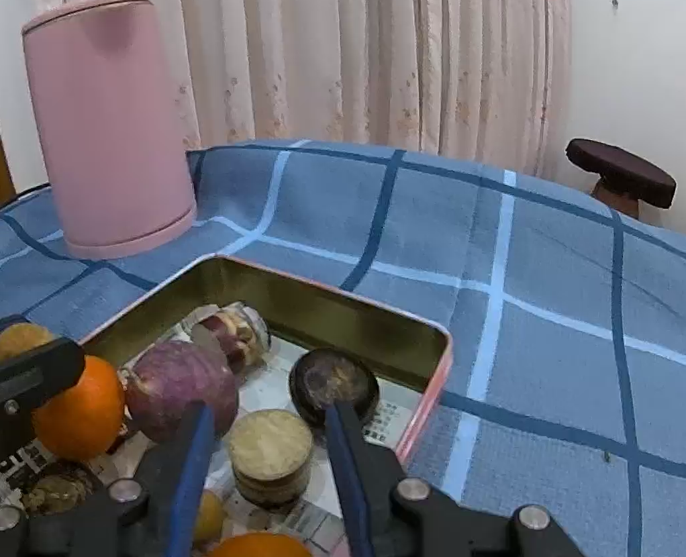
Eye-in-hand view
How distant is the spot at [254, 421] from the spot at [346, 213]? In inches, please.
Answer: 9.1 in
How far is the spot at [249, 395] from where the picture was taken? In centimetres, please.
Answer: 20.3 cm
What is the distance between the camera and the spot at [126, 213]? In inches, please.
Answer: 12.2 in
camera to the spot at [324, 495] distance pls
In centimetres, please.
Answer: 15.7 cm
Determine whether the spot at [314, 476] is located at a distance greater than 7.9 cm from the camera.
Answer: yes
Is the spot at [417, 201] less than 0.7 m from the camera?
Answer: yes
